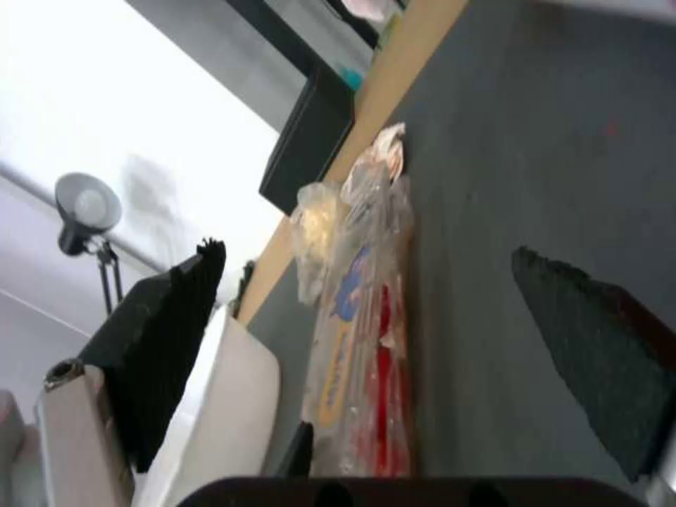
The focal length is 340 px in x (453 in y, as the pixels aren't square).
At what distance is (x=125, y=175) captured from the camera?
928 mm

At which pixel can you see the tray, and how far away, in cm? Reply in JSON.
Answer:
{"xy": [236, 394], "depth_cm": 39.7}

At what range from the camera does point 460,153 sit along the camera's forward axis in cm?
28.9

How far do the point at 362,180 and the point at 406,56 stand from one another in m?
0.235

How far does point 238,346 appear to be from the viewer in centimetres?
42.3

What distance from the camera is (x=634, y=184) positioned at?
15.5 cm

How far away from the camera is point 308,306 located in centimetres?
46.6

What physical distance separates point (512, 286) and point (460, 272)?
4.5cm

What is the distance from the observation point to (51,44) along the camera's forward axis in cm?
75.4

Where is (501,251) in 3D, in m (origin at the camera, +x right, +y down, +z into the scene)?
(0.100, -0.001, 0.211)

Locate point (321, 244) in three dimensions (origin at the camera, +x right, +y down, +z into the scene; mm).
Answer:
(-21, -8, 415)

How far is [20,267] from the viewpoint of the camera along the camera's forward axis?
1067mm

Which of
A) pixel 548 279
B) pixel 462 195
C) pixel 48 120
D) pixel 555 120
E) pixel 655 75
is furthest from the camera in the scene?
pixel 48 120

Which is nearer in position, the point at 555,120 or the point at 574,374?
the point at 574,374

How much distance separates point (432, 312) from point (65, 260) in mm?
1202

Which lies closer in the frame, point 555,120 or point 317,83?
point 555,120

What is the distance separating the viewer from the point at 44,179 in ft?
3.096

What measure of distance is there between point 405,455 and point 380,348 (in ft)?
0.185
